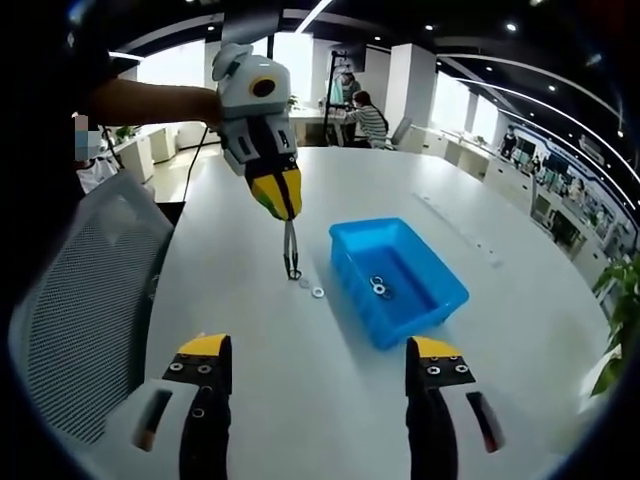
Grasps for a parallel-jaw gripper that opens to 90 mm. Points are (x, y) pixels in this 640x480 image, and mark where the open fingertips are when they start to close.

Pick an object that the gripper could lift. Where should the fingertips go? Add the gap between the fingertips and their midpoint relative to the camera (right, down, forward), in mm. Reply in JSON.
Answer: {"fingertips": [[338, 305], [380, 297]], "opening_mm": 51, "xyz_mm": [44, 64, 228]}

